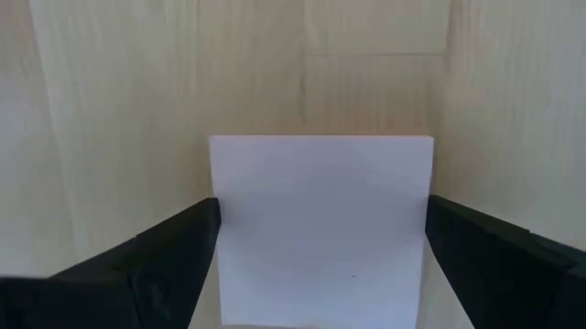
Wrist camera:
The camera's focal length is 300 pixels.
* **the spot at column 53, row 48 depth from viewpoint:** 10.1 centimeters
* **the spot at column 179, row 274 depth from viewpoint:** 7.9 centimeters
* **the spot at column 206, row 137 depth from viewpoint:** 10.5 centimeters
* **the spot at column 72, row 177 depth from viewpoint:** 11.1 centimeters
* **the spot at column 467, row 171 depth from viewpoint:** 10.3 centimeters
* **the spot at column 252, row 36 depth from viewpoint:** 9.7 centimeters
